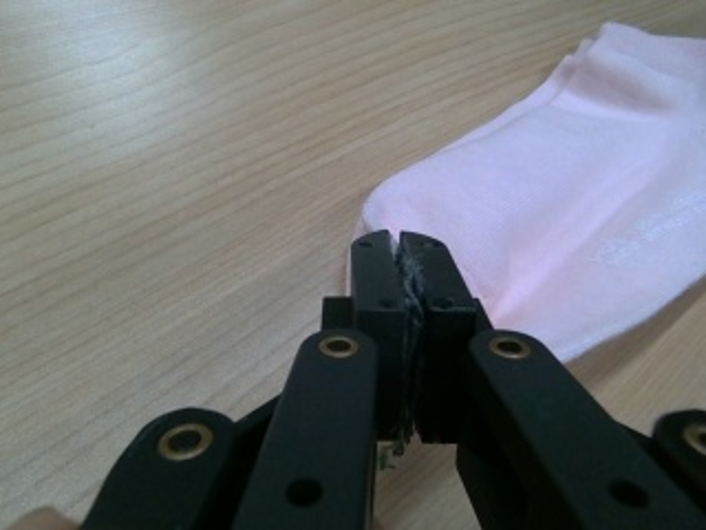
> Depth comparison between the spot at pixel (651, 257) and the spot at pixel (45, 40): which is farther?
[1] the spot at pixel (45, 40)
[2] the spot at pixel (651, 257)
1
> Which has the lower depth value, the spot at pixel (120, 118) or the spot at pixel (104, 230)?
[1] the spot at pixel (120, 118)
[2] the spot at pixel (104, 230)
2
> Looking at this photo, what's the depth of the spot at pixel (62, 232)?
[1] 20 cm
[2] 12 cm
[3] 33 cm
2
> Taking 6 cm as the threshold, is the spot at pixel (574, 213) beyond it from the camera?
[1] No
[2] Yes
2
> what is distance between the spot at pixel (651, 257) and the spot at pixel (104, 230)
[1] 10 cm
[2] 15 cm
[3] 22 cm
2
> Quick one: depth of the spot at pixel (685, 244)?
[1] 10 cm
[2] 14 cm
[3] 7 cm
2
